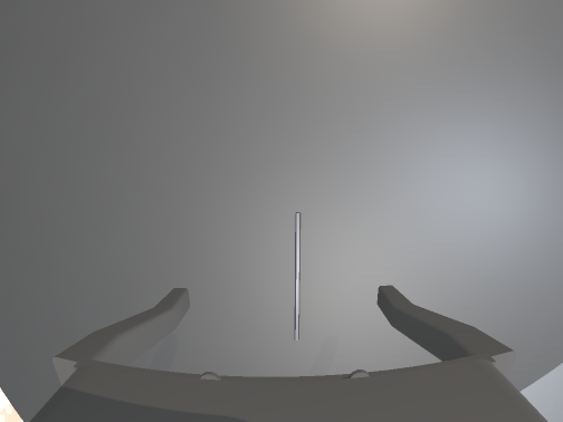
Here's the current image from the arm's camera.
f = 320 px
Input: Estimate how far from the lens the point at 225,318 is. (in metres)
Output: 0.188
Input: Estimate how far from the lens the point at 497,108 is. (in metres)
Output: 0.167
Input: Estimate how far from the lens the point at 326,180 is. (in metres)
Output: 0.175
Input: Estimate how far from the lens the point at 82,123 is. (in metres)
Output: 0.171
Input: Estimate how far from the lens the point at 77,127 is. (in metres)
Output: 0.171
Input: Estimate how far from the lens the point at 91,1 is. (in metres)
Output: 0.158
